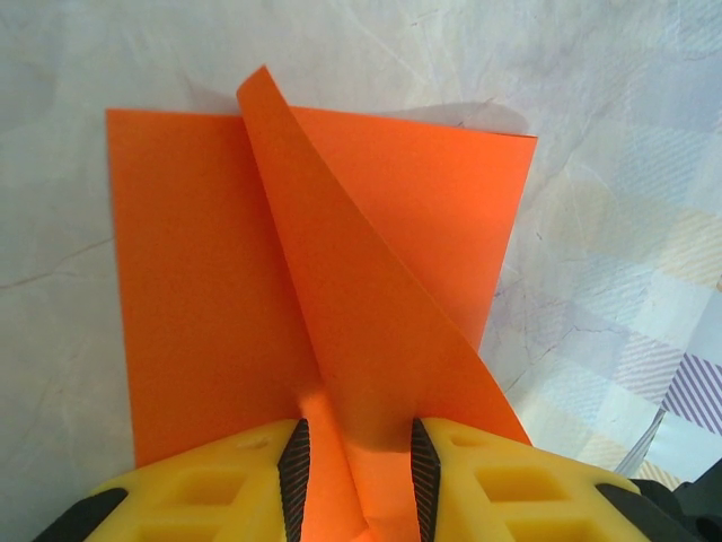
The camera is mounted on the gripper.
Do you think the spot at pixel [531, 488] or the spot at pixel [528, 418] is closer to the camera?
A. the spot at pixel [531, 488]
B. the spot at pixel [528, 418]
A
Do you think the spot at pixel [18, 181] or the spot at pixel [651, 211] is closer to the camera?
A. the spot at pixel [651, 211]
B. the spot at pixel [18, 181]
B
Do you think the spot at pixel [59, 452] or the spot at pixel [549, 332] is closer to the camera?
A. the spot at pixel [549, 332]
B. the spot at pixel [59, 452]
B
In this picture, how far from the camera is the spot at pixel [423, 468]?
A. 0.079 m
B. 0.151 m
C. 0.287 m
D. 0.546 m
A
